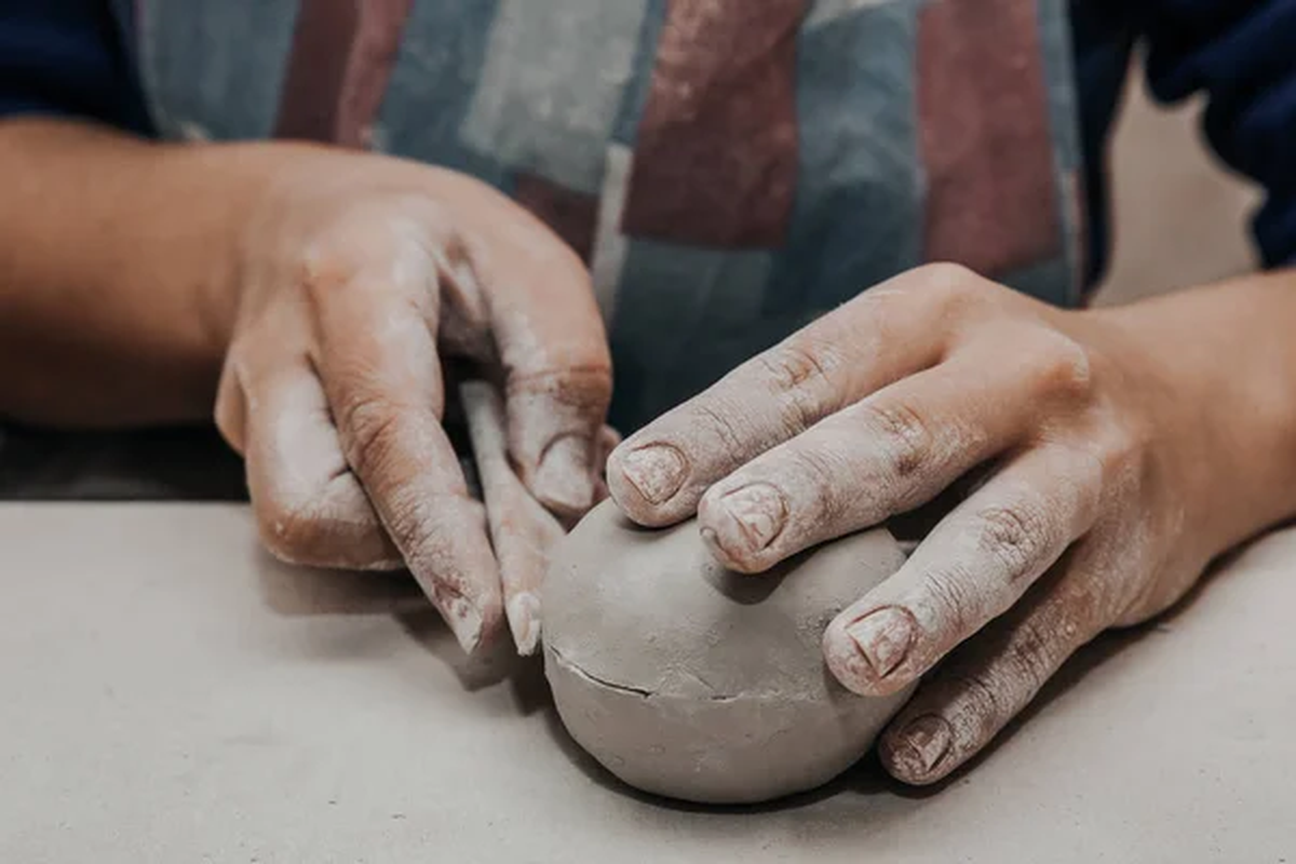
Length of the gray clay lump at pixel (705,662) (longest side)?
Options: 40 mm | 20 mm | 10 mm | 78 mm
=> 78 mm
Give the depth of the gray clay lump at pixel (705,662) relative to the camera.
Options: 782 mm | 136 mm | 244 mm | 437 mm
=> 437 mm
